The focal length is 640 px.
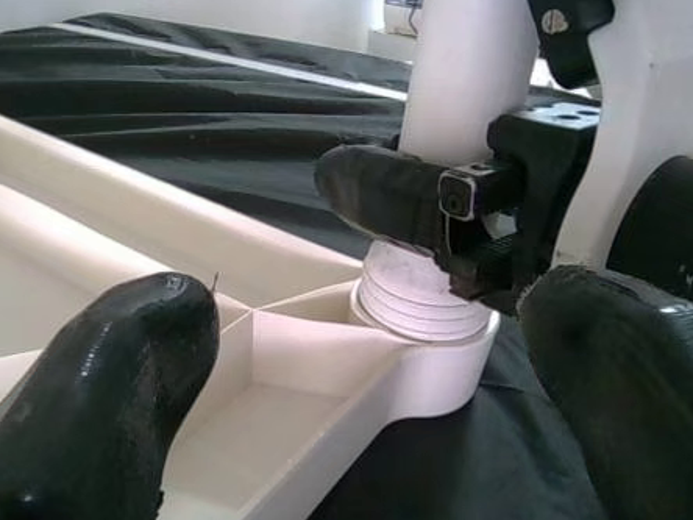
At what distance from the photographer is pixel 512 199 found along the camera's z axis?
6.71 inches

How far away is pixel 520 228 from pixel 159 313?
118mm

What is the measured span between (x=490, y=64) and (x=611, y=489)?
0.142 m

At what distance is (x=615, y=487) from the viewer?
0.254 ft

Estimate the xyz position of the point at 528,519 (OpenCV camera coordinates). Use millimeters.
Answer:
(66, 95, 231)

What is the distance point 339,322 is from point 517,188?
0.120 m

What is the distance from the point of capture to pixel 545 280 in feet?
0.320

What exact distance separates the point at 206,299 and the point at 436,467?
181mm

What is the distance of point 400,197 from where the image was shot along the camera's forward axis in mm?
198

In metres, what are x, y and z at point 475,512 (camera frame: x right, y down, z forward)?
(0.047, 0.093, 0.230)

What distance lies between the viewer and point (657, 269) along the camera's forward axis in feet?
0.464

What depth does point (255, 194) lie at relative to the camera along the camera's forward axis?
0.477m

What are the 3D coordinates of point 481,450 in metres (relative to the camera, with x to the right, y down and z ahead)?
(0.055, 0.078, 0.257)

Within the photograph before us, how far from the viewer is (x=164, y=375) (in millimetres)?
79

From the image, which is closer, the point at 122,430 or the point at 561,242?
the point at 122,430

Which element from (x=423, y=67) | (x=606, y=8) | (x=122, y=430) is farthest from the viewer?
(x=423, y=67)

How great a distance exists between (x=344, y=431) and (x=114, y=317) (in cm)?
16.0

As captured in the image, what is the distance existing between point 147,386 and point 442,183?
0.385ft

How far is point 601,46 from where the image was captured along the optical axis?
5.84 inches

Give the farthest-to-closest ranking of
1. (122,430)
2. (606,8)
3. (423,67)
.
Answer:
1. (423,67)
2. (606,8)
3. (122,430)

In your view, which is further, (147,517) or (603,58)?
(603,58)

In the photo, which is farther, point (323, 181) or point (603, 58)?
point (323, 181)

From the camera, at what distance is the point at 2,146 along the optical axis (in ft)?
1.226
